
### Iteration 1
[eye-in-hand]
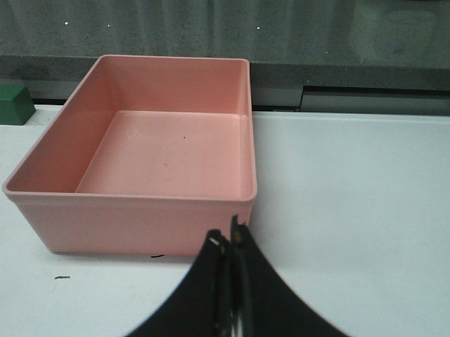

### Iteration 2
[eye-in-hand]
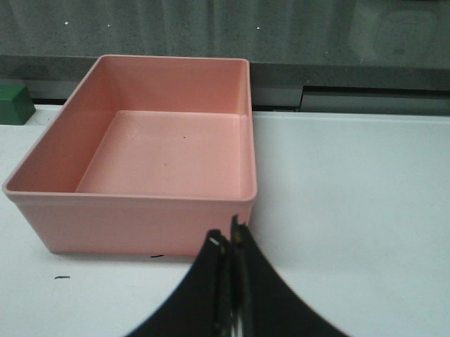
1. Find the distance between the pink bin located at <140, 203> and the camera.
32.2 centimeters
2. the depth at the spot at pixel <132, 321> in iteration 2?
33.0 centimeters
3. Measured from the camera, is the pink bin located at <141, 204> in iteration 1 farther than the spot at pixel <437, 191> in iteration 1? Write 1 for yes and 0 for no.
0
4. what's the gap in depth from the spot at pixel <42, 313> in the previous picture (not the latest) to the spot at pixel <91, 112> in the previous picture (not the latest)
17.3 centimeters
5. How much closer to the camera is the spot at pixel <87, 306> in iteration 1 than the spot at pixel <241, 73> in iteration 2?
22.1 centimeters
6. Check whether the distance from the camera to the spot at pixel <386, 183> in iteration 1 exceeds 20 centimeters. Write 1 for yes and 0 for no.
1
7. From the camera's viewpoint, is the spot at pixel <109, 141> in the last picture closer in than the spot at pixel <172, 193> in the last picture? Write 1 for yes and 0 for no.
0
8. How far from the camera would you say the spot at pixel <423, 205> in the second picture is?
45.4 centimeters
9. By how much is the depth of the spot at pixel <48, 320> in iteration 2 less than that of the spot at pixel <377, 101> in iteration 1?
28.5 centimeters
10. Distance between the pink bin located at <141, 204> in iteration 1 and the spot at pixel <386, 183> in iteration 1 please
34.4 centimeters
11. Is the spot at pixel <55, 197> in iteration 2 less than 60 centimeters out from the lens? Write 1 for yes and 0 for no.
1
